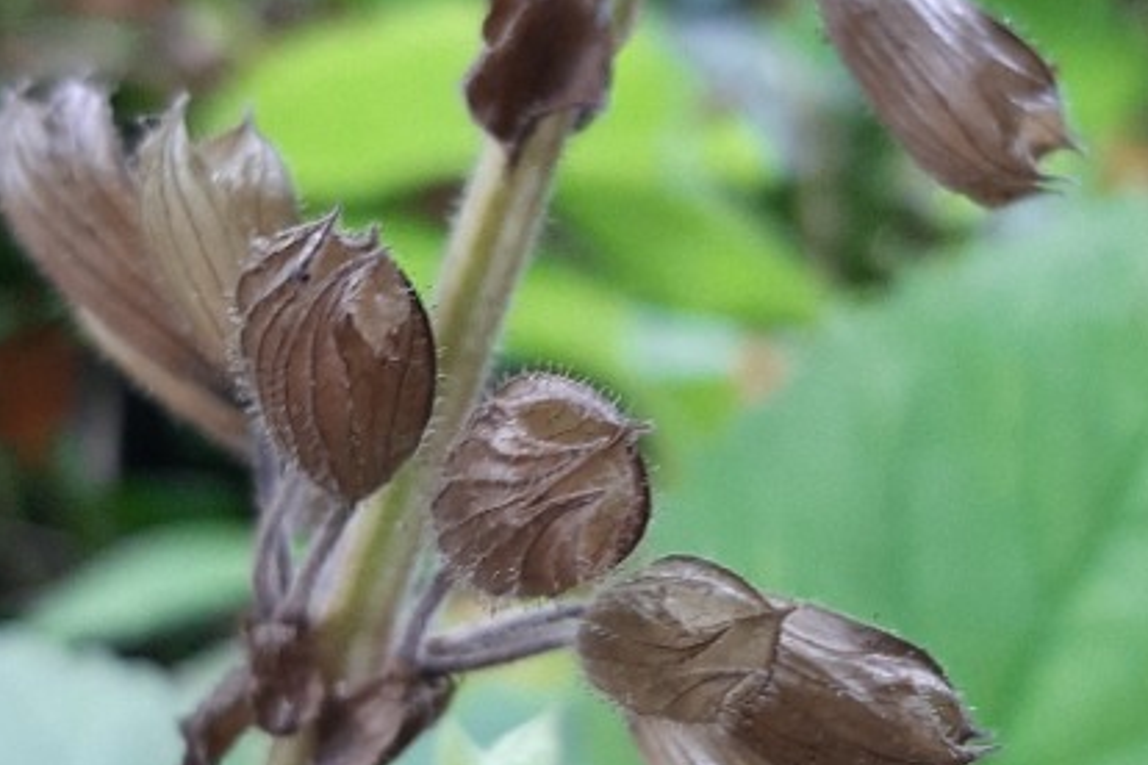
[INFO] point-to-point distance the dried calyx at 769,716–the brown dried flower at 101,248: 2.9 cm.
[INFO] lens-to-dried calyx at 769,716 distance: 9.9 cm.
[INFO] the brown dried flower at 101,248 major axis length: 1.4 cm.
